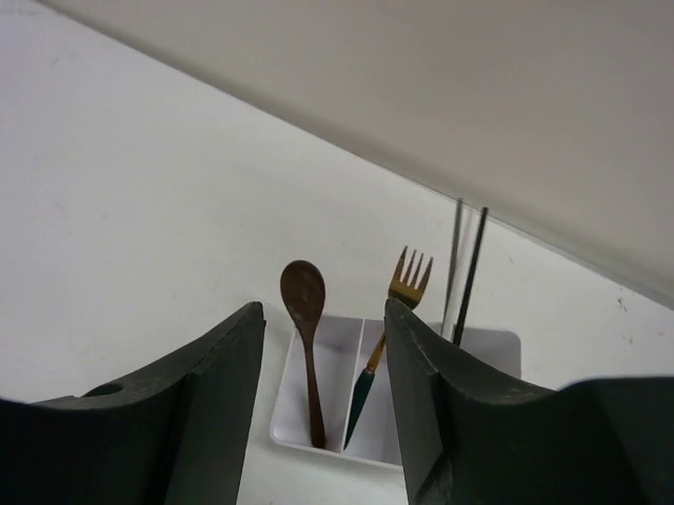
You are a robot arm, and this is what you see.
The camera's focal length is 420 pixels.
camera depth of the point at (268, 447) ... 33.5 centimetres
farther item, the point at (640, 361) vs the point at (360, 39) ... the point at (640, 361)
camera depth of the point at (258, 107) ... 48.9 centimetres
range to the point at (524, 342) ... 41.3 centimetres
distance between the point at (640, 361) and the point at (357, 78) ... 40.9 centimetres
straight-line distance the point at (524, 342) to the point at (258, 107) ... 39.1 centimetres
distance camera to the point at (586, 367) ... 41.4 centimetres
